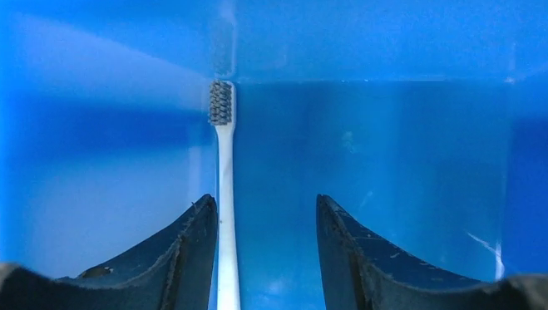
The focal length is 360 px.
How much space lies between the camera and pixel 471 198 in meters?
0.16

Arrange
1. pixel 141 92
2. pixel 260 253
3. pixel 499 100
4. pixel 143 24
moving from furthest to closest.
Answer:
pixel 260 253
pixel 499 100
pixel 141 92
pixel 143 24

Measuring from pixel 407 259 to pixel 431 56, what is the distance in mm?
81

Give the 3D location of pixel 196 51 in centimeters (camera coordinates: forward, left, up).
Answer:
(13.0, 2.8, 3.7)

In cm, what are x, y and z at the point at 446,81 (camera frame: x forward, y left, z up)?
(15.7, -7.4, 3.2)

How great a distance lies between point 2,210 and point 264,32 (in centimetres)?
8.8

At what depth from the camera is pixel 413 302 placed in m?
0.05

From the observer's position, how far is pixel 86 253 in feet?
0.37

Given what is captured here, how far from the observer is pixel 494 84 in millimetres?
154

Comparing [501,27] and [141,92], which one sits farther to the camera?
[141,92]

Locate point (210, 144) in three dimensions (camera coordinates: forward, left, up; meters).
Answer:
(0.175, 0.031, 0.005)

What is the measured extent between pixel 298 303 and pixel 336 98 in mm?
101

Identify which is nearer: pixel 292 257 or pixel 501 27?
pixel 501 27

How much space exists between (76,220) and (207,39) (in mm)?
71

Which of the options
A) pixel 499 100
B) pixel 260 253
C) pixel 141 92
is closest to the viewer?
pixel 141 92

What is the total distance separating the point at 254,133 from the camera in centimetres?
17.4

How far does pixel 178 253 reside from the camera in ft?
0.29

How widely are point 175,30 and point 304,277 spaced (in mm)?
125

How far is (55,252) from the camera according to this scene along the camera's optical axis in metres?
0.10

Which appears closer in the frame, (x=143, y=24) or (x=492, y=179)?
(x=143, y=24)

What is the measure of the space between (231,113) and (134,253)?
3.80 inches

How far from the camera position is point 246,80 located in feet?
0.54

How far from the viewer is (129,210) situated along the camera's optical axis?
0.13 meters
